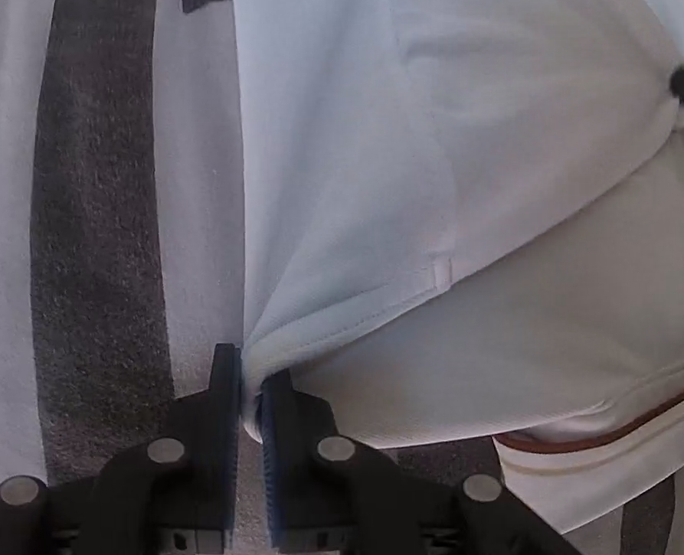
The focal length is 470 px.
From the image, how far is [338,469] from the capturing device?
0.078m

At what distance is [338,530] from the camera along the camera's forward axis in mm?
75

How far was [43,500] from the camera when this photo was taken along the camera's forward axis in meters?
0.059

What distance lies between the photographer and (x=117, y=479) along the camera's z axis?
68 millimetres

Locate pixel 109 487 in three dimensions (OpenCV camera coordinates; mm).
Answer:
(-36, 36, 66)

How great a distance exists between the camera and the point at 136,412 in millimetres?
133

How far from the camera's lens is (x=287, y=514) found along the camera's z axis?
0.075 m

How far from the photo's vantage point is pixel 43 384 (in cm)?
12.9

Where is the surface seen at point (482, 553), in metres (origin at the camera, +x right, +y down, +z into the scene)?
(0.024, 0.044, 0.064)

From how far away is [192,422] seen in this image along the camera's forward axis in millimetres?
87

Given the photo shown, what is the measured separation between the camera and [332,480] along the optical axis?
0.260 ft

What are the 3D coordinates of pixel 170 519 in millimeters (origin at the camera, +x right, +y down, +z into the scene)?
(-28, 43, 71)
